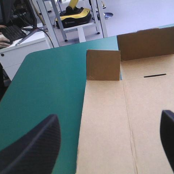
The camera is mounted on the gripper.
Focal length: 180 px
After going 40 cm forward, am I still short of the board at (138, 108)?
No

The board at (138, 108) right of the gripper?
Yes

